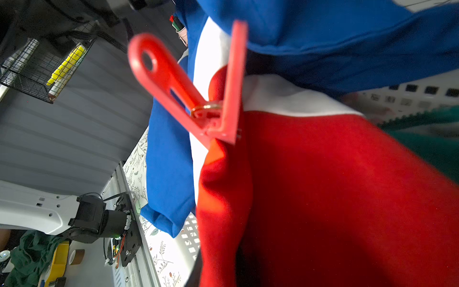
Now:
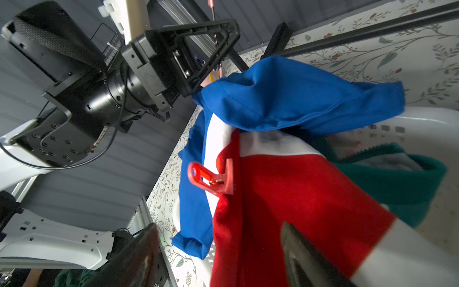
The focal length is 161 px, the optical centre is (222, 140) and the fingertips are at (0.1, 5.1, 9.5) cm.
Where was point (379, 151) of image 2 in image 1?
[423, 119]
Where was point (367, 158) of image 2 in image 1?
[405, 129]
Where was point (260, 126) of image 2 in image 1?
[274, 46]
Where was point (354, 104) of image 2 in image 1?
[429, 29]
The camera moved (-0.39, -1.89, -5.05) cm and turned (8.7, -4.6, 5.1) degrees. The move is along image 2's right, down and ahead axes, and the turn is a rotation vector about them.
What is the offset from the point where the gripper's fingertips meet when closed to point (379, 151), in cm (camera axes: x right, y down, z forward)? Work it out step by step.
In image 1: (423, 119)
Lens distortion: small
Corrected for the turn = (423, 119) rotated by (-8.7, 4.6, -5.1) degrees = (454, 123)
Parallax in x = 454 - 379 = 75 px
Pixels from centre = 454 - 222 = 232 px
Depth = (focal length × move right - pixels from centre × move ahead) / parallax = (161 × (-0.39) - 232 × (-5.05)) / 75 = (-62.79 - (-1171.6)) / 75 = 1108.81 / 75 = 14.8 cm
Right of the camera = (x - centre x) × depth / focal length = (379 - 222) × 14.8 / 161 = 14.4 cm
Down from the camera = (y - centre y) × depth / focal length = (151 - 140) × 14.8 / 161 = 1.0 cm
From the fingertips = (right, down, depth) - fingertips = (14.4, 1.0, 14.8) - (0.1, 5.1, 9.5) = (14.3, -4.1, 5.3) cm
Between the fingers? no
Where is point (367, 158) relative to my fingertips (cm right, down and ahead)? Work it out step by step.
In image 1: (405, 129)
Lens distortion: small
Corrected for the turn = (405, 129) rotated by (-8.7, 4.6, -5.1) degrees = (435, 135)
Parallax in x = 435 - 367 = 68 px
Pixels from centre = 435 - 222 = 213 px
Depth = (focal length × move right - pixels from centre × move ahead) / parallax = (161 × (-0.39) - 213 × (-5.05)) / 68 = (-62.79 - (-1075.65)) / 68 = 1012.86 / 68 = 14.9 cm
Right of the camera = (x - centre x) × depth / focal length = (367 - 222) × 14.9 / 161 = 13.4 cm
Down from the camera = (y - centre y) × depth / focal length = (158 - 140) × 14.9 / 161 = 1.7 cm
From the fingertips = (right, down, depth) - fingertips = (13.4, 1.7, 14.9) - (0.1, 5.1, 9.5) = (13.3, -3.4, 5.4) cm
Between the fingers? no
